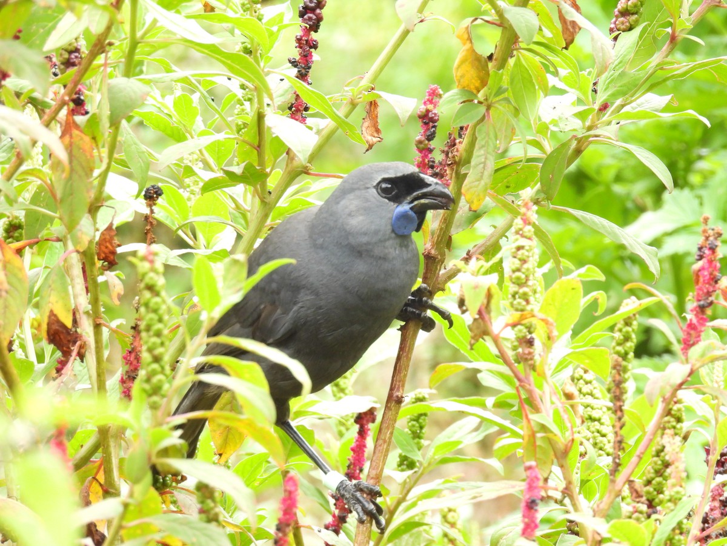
Query: For my lab report, what is the width of the drooping seed cluster at (621, 376)?
Result: 0.6in
Query: For my lab report, what is the width of the red flower spike at (703, 284)?
Result: 0.7in
Query: Let me know the depth of the green berry cluster at (152, 327).
Result: 35.1in
Query: Whats the length of the red flower spike at (703, 284)
Result: 4.4in
Query: How much does the green berry cluster at (152, 327) measure along its longest side?
Result: 4.5in
Query: Estimate the camera's range to the drooping seed cluster at (621, 376).
Result: 39.1in
